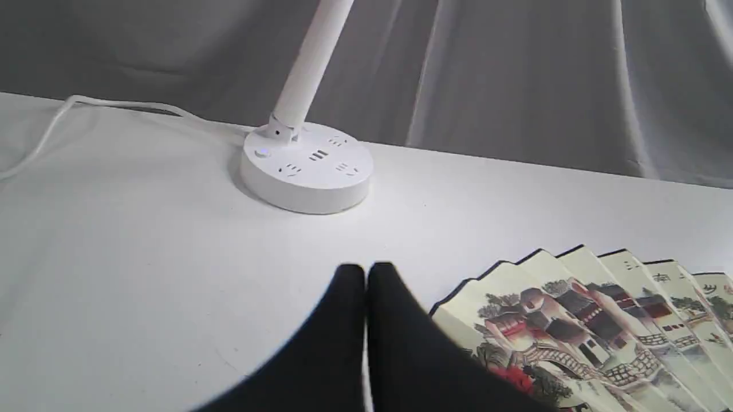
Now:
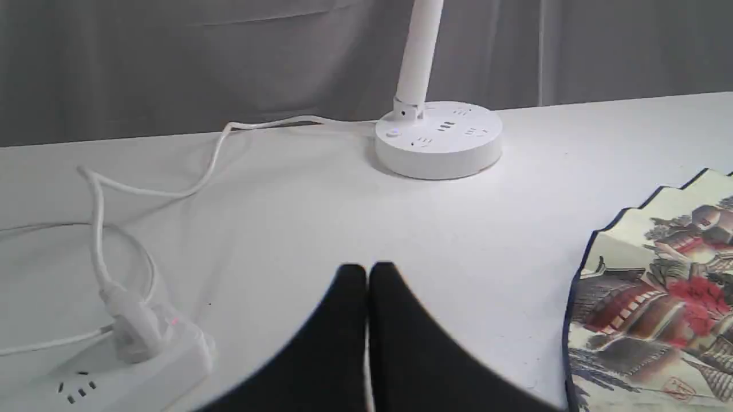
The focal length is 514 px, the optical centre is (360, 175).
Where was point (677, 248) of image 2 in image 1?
[502, 330]
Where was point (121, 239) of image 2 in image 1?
out of view
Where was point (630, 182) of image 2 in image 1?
[475, 249]
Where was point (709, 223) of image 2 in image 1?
[533, 306]
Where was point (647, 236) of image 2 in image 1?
[480, 312]
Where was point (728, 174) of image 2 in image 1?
[557, 255]
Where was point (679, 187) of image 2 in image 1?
[515, 262]
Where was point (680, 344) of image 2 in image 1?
out of view
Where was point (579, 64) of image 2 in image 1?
[453, 98]
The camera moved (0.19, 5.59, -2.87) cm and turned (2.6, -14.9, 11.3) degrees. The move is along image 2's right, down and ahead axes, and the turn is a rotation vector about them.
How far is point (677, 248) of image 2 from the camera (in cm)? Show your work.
Match in image 1: (502, 330)
Lens distortion: small
With the camera's turn undone = (502, 330) rotated by (-2.6, 14.9, -11.3) degrees = (700, 327)
Parallax in y = 327 - 248 = 79 px
Pixels from centre = 327 - 175 = 152 px
Depth = (focal length * move down - pixels from centre * move ahead) / parallax = (514 * 5.59 - 152 * (-2.87)) / 79 = (2873.26 - (-436.24)) / 79 = 3309.5 / 79 = 41.9 cm
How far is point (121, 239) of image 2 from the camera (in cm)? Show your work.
Match in image 1: out of view, so can't triangulate
Depth by eye ≈ 51.4 cm
